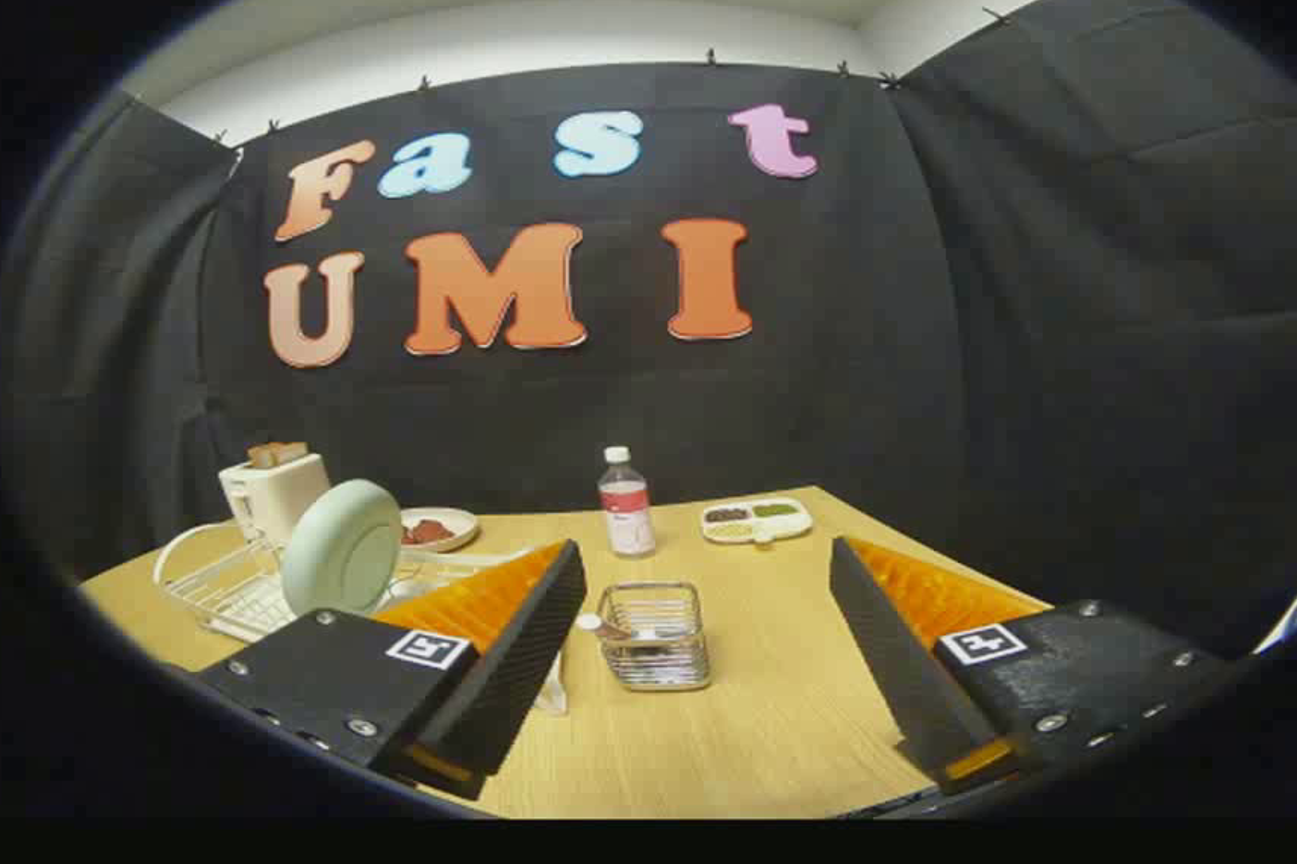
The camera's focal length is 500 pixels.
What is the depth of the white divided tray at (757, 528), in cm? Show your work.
Actual span: about 17.0 cm
Edges: (699, 525), (811, 517)
Span in pixels = sqrt((811 - 699)^2 + (525 - 517)^2) = 112 px
Depth = focal length * actual span / span in pixels = 500 * 17.0 / 112 = 75.9 cm
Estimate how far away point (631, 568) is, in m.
0.595
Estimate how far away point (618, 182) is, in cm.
84.5
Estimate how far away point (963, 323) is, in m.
0.902
